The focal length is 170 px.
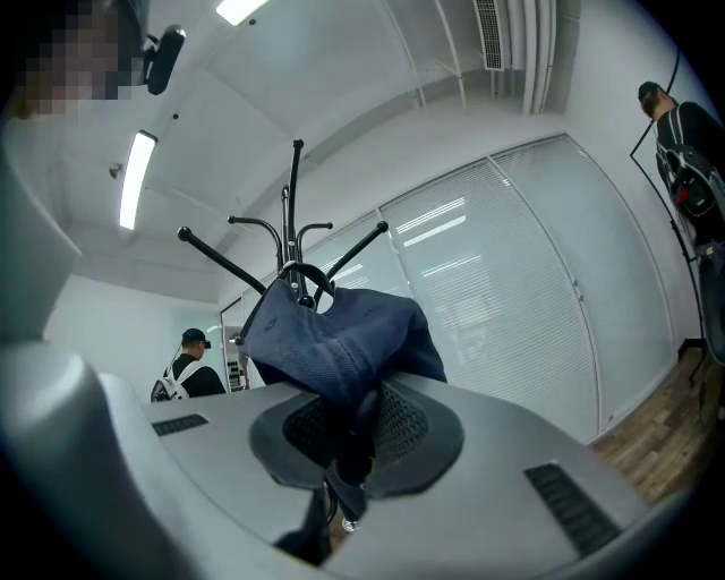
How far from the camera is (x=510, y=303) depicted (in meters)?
0.975

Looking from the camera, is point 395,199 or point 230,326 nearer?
point 395,199

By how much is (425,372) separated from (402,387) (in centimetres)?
3.5

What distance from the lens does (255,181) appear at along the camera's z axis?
5.820 feet

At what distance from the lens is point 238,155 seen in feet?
4.525

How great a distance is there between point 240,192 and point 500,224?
2880 millimetres

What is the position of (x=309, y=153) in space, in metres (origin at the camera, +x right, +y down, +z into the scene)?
(-0.664, -1.657, 1.737)

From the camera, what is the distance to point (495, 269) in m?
1.044

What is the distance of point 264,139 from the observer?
135.0 centimetres

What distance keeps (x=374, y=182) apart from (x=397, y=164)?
29.6 cm

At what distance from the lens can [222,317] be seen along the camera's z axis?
8.104ft

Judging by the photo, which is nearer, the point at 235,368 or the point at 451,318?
the point at 451,318

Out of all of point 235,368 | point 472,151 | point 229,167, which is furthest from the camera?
point 235,368

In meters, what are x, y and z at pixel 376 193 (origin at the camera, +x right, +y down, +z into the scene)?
(0.125, -0.919, 1.531)

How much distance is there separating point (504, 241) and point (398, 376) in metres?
1.431

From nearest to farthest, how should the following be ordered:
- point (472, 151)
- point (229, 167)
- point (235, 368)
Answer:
point (472, 151)
point (229, 167)
point (235, 368)

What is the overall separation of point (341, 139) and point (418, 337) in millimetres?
2453

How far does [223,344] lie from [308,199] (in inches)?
107.54

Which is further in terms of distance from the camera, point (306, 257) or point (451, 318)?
point (306, 257)

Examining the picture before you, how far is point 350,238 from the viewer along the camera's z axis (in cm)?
159.8

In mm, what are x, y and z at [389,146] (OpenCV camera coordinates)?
(273, -1522, 1525)

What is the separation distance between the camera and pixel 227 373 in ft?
7.153

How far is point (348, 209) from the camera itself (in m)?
1.648
